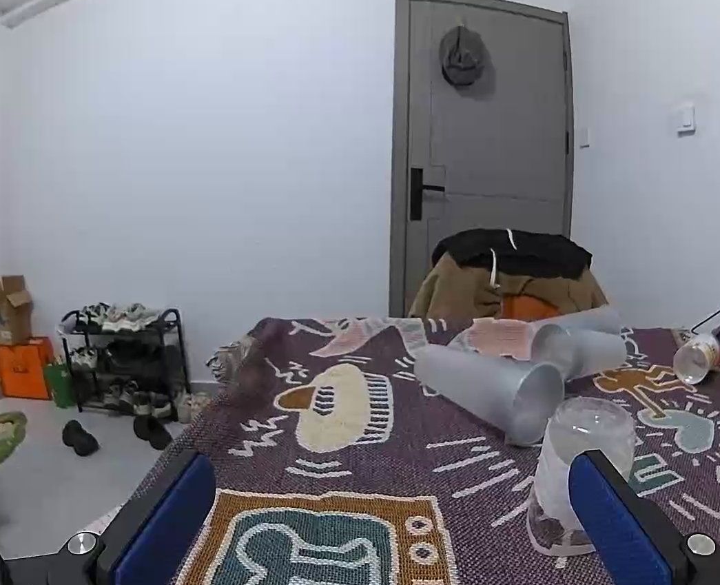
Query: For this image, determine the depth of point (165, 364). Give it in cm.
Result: about 179.5 centimeters
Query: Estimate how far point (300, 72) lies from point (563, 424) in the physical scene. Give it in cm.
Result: about 190.2 centimeters
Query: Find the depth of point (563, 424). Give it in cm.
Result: about 23.5 centimeters
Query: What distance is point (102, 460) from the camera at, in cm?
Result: about 144.0 centimeters
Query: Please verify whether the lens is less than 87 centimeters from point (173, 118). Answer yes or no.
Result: no
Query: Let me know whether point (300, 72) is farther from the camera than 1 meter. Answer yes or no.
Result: yes
